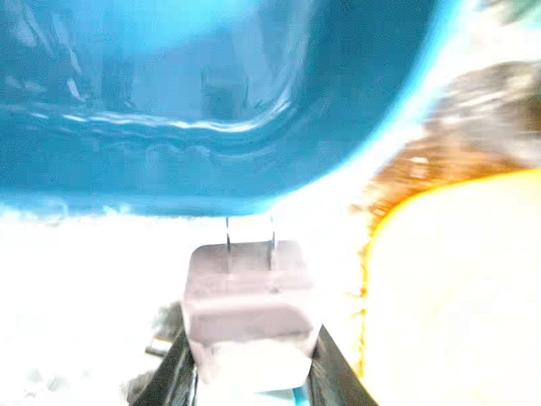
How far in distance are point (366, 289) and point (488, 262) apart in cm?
9.2

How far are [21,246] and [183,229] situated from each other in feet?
0.28

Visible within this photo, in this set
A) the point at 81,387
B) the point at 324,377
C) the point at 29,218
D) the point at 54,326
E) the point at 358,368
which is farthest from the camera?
the point at 358,368

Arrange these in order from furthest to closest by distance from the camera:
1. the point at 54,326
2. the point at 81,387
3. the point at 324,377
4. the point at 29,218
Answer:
the point at 81,387
the point at 54,326
the point at 29,218
the point at 324,377

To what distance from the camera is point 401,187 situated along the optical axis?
145 mm

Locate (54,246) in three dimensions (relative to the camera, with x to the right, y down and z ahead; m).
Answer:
(-0.119, 0.022, 0.114)

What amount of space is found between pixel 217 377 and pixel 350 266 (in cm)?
11.2

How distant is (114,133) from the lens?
0.325ft

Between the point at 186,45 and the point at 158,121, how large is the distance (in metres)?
0.03

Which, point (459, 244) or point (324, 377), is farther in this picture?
point (459, 244)

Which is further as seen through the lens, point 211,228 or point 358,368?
point 358,368

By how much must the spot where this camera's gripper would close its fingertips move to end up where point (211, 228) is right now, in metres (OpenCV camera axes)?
(-0.026, -0.035, 0.034)

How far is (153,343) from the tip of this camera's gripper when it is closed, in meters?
0.10

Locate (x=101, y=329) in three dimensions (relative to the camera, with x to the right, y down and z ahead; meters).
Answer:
(-0.109, 0.077, 0.139)

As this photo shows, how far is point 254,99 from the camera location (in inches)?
4.26

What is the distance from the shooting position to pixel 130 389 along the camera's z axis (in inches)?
6.38

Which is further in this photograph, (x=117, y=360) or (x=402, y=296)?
(x=402, y=296)

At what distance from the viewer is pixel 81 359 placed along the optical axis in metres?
0.14

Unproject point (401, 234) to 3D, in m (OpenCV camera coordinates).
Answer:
(0.085, 0.019, 0.158)

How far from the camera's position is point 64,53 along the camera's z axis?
0.284ft

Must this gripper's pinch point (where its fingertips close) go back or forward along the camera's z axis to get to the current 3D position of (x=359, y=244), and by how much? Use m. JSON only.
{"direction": "forward", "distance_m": 0.059}

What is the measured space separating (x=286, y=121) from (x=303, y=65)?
0.95 inches

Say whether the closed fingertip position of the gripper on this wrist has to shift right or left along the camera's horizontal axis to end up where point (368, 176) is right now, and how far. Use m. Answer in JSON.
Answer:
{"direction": "right", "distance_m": 0.065}

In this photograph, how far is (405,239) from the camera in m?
0.16

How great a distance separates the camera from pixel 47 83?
0.09 m

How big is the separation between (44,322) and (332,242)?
0.608ft

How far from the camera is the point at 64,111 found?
93mm
